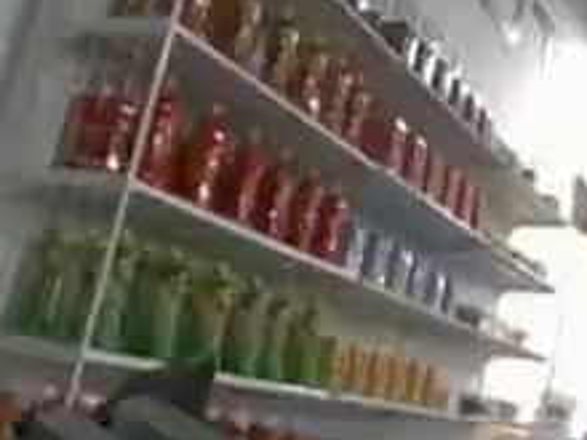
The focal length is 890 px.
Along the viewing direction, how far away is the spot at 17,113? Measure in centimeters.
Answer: 180.1 centimeters.
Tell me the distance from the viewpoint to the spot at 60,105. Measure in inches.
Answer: 73.0 inches.
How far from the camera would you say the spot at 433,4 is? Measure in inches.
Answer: 135.3 inches.
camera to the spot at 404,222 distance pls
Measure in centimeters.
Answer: 297.9 centimeters.
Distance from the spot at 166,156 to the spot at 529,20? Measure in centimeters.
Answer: 304.8 centimeters.
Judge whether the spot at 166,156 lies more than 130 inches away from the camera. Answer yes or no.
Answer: No.
